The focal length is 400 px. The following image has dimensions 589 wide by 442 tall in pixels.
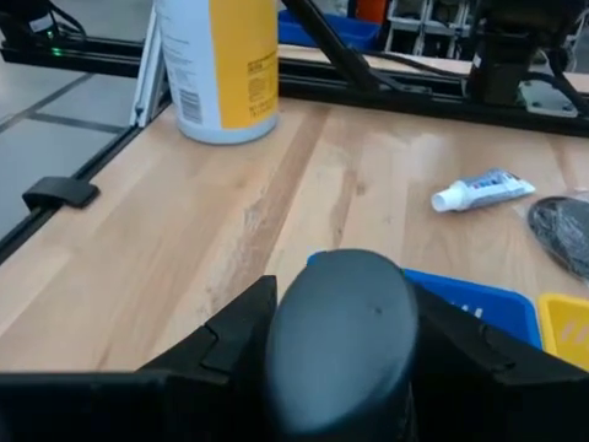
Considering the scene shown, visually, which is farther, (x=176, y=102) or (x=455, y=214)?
(x=176, y=102)

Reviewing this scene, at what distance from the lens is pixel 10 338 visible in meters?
0.236

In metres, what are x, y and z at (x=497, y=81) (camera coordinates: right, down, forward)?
(0.210, -0.144, 0.412)

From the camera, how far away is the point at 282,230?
310 millimetres

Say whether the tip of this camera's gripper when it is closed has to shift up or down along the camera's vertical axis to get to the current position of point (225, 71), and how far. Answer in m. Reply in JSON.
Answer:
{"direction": "up", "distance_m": 0.149}

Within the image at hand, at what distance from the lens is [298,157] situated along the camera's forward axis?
38.5 cm

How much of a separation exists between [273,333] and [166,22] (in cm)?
33.5

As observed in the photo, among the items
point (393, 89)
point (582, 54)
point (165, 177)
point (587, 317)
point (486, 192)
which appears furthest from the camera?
point (582, 54)

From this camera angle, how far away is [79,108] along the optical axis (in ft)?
7.197

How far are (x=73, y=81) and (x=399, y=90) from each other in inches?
103.33

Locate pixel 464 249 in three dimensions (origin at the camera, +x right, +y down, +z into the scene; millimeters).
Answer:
(127, 22, 298)

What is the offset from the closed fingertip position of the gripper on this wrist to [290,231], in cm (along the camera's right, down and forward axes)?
(-1.3, -1.1, 20.0)

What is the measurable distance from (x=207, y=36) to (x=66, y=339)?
249 millimetres

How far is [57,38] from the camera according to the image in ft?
1.785

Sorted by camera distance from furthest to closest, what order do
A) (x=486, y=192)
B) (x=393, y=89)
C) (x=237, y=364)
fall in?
(x=393, y=89)
(x=486, y=192)
(x=237, y=364)

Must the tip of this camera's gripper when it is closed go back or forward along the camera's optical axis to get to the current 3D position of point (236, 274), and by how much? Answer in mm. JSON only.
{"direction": "forward", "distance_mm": 168}

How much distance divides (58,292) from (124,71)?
35.4 cm

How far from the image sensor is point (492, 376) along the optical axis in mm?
58

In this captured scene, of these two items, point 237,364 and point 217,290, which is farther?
point 217,290

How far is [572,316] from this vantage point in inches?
7.73

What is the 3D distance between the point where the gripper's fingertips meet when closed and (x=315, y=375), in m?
0.044

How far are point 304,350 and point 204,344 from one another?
1.7 cm

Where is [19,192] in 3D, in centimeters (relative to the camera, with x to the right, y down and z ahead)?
(-116.4, -12.1, 165.0)

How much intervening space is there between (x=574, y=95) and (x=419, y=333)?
0.455 metres

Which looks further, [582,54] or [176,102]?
[582,54]

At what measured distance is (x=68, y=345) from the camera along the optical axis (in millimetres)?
233

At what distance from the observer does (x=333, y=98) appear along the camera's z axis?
46.4 centimetres
